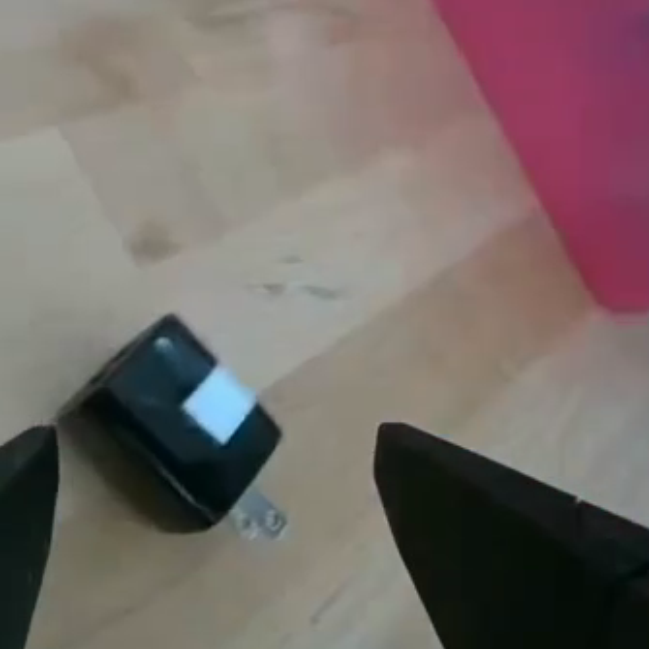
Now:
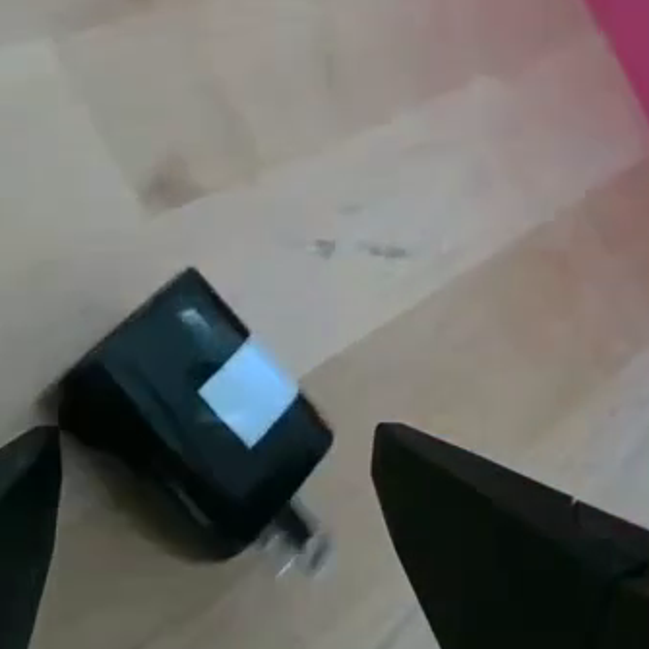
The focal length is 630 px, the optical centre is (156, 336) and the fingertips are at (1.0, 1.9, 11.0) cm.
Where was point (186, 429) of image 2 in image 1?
[172, 435]
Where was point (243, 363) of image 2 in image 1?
[213, 384]
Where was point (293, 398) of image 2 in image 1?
[251, 408]
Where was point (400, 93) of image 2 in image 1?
[330, 165]
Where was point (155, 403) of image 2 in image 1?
[146, 416]
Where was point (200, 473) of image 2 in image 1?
[183, 468]
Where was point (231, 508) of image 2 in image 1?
[207, 494]
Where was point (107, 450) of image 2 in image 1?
[108, 454]
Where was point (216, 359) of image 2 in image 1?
[193, 382]
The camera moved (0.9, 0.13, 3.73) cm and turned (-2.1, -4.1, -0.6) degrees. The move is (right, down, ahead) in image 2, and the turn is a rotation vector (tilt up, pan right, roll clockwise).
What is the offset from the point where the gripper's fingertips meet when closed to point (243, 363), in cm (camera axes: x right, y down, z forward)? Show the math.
Match in image 1: (213, 384)
Lens distortion: small, but the point shifts too little to triangulate reliably
Depth ≈ 10.4 cm
Right of the camera = (x - centre x) · depth / focal length = (243 - 156) · 10.4 / 630 = 1.4 cm
Down from the camera = (y - centre y) · depth / focal length = (363 - 336) · 10.4 / 630 = 0.4 cm
Offset = (right, down, depth) - fingertips = (1.4, 0.4, 10.4) - (1.0, 1.9, 11.0) = (0.4, -1.5, -0.6) cm
Is that point where the fingertips would close? maybe
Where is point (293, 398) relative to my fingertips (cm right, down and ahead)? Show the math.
Match in image 1: (251, 408)
Lens distortion: small
Corrected for the turn = (251, 408) rotated by (2.1, 4.1, 0.6) degrees = (297, 387)
Disparity in y = 387 - 398 = -11 px
Pixels from centre = 387 - 336 = 51 px
Depth = (focal length · move down - pixels from centre · move ahead) / disparity = (630 · 0.13 - 51 · 3.73) / (-11) = (81.9 - 190.23) / (-11) = -108.33 / (-11) = 9.8 cm
Right of the camera = (x - centre x) · depth / focal length = (293 - 156) · 9.8 / 630 = 2.1 cm
Down from the camera = (y - centre y) · depth / focal length = (398 - 336) · 9.8 / 630 = 1.0 cm
Offset = (right, down, depth) - fingertips = (2.1, 1.0, 9.8) - (1.0, 1.9, 11.0) = (1.1, -0.9, -1.2) cm
Is that point where the fingertips would close? maybe
